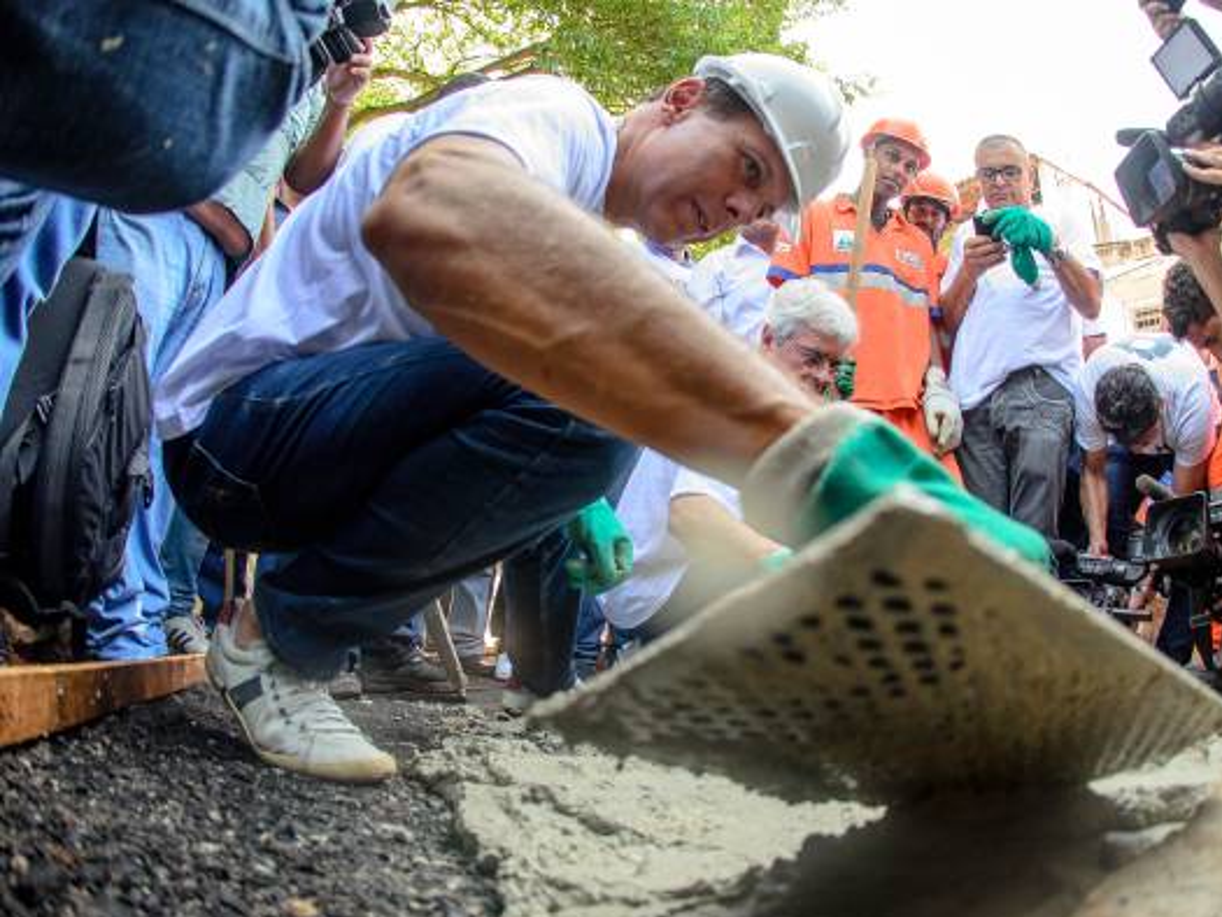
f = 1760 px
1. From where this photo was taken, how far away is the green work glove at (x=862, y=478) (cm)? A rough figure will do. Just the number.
132
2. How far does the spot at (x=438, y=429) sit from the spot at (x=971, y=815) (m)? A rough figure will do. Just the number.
0.95
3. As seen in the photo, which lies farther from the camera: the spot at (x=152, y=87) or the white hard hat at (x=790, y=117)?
white hard hat at (x=790, y=117)
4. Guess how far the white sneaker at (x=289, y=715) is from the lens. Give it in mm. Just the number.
2171
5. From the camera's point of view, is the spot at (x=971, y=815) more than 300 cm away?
Nope
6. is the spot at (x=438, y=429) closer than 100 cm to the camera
Nope
